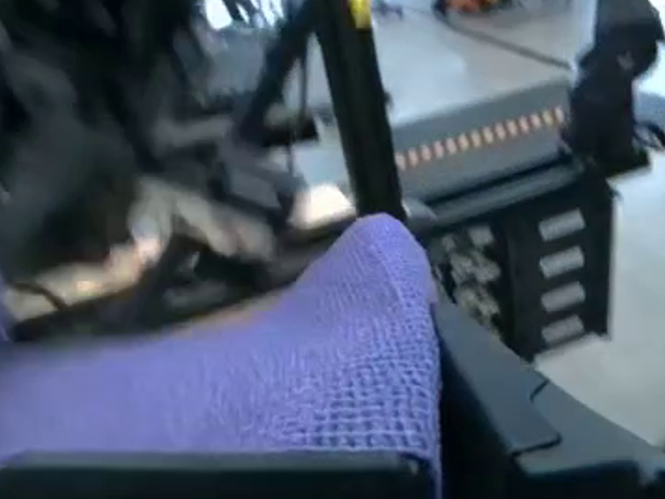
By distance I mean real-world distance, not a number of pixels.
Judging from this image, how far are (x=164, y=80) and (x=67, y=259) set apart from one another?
0.070 meters

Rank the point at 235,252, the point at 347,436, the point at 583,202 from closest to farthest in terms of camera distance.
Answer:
the point at 347,436
the point at 235,252
the point at 583,202

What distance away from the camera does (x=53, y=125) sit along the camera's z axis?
194 millimetres

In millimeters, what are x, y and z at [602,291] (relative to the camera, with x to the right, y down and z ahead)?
(276, 43, 598)

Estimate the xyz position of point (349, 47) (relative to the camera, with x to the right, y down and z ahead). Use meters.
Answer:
(0.013, -0.152, 0.448)

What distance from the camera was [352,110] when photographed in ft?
1.563

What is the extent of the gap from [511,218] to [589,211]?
7.9cm

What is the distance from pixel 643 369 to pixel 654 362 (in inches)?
1.50

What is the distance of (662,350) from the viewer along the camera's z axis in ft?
4.436

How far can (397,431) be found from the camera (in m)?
0.063

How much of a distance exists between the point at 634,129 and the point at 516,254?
0.160 meters

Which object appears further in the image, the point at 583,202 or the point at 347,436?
the point at 583,202

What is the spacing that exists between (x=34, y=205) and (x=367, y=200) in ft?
1.166

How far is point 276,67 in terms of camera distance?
0.455 m

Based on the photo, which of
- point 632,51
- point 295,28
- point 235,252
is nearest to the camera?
point 235,252

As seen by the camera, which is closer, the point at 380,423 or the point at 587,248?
the point at 380,423

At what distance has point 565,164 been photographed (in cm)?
57.2

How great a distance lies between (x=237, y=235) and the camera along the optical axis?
0.224m

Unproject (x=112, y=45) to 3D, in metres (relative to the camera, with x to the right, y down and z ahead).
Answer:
(-0.072, -0.067, 0.202)

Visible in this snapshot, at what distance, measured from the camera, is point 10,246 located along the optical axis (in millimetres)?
177

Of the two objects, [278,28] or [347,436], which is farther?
[278,28]

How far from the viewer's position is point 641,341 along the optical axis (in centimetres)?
139.0

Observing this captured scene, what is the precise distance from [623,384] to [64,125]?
136.9cm
